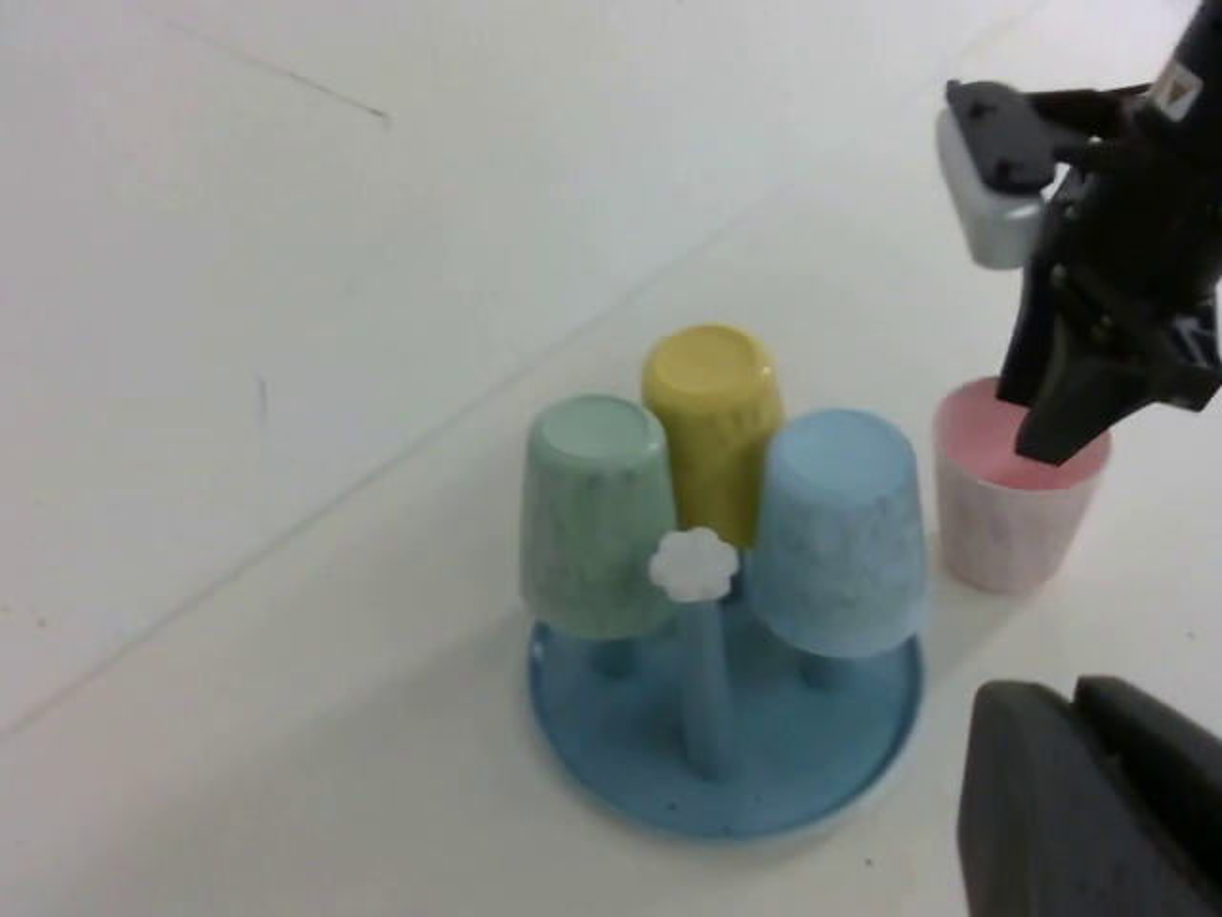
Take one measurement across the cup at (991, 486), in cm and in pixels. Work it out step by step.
True size ≈ 7.2 cm
Opposite edges: (936, 459), (1078, 529)
Size in the image = √((1078 - 936)² + (529 - 459)²) = 158 px
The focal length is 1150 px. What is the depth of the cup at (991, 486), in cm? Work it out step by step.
Distance from the camera = focal length · true size / size in the image = 1150 · 7.2 / 158 = 52.4 cm
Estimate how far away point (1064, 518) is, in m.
0.533
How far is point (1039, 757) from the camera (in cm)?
9.3
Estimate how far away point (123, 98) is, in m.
0.498
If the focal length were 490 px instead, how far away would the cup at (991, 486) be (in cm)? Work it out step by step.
Distance from the camera = focal length · true size / size in the image = 490 · 7.2 / 158 = 22.3 cm
